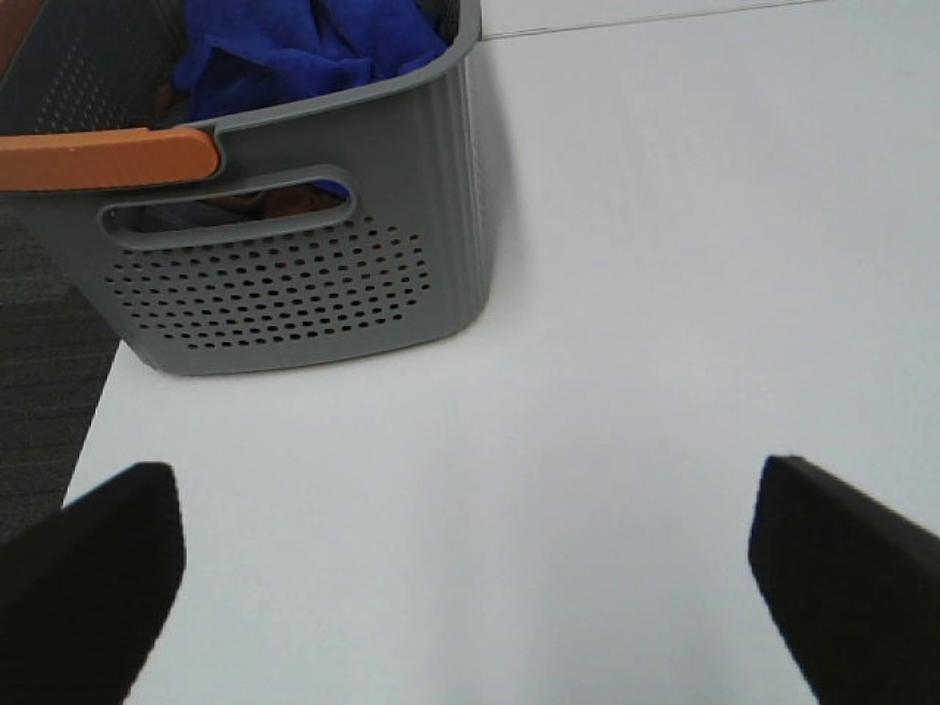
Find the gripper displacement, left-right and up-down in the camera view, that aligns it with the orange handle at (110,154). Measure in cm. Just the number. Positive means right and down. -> (-14.6, -2.9)
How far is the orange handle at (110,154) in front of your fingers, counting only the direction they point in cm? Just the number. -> 21.1
